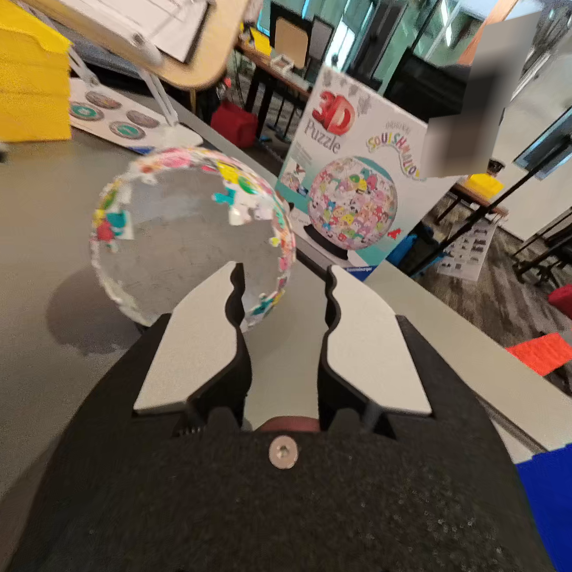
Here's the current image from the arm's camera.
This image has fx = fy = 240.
The z-distance from the camera to the ball at <192, 235> is 12.2 centimeters.
Relative to the camera, the yellow bin at <31, 77> sits at a depth of 24.0 centimeters.
The estimated depth of point <208, 399> from the camera is 6.4 centimeters.
From the viewpoint of this photo, point <377, 360> is 7.3 centimeters away.
Of the two, point <562, 296> and point <383, 118>, the farther is point <562, 296>.
The z-distance from the camera to point <75, 252> is 20.9 centimeters.
